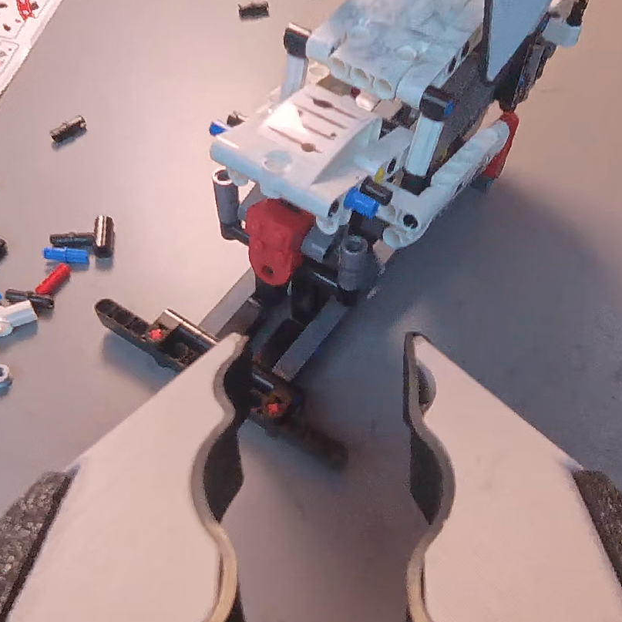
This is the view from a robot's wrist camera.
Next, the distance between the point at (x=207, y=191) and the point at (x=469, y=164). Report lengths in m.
From the point at (x=207, y=191) to the point at (x=469, y=164) it is 0.116 metres.
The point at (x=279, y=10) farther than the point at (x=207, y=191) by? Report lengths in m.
Along the optical axis, the point at (x=279, y=10) is offset behind the point at (x=207, y=191) by 0.092 metres.
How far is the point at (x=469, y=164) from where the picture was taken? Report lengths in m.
In this image, the depth of the point at (x=469, y=164) is roughly 0.211 metres.
